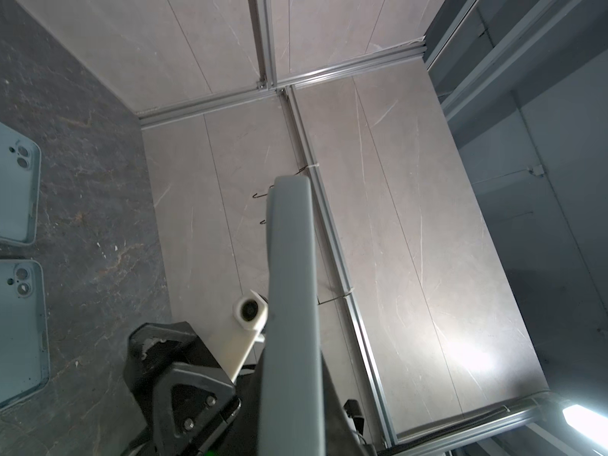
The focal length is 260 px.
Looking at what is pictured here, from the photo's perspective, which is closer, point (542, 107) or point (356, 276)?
point (356, 276)

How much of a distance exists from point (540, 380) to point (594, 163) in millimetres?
2485

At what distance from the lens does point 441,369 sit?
73.9 centimetres

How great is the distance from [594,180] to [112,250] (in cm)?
336.2

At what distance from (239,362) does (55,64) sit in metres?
0.602

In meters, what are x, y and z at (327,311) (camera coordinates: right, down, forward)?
(0.066, 0.218, 0.736)

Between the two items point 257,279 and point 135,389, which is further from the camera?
point 257,279

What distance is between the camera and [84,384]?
36.7 centimetres

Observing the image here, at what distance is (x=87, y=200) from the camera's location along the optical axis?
45.0 centimetres

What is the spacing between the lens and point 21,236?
318 mm

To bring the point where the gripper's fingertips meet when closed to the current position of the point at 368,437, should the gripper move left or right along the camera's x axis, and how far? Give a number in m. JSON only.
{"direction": "right", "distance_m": 0.019}

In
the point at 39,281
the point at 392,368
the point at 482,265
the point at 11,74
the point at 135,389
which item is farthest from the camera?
the point at 482,265

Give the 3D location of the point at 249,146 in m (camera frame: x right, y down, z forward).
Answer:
(-0.173, -0.243, 0.795)

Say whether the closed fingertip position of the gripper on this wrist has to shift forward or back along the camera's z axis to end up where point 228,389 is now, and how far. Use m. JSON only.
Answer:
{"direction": "forward", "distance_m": 0.123}

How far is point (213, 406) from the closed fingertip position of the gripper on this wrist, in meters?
0.165

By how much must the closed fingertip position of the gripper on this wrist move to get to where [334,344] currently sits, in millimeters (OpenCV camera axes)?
(88, 255, 632)

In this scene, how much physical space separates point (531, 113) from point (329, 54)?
9.383ft

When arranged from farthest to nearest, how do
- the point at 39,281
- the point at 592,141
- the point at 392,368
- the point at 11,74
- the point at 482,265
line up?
the point at 592,141 → the point at 482,265 → the point at 392,368 → the point at 11,74 → the point at 39,281

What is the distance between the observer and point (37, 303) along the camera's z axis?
31.8cm

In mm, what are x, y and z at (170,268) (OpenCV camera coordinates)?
(-392, 110, 735)

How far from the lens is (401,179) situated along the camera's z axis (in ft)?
2.634

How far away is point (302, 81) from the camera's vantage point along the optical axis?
0.813m

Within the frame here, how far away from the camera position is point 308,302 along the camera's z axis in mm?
67

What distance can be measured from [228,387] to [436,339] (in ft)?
2.316

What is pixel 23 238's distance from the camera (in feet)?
1.050

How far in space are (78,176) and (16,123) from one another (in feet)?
0.362
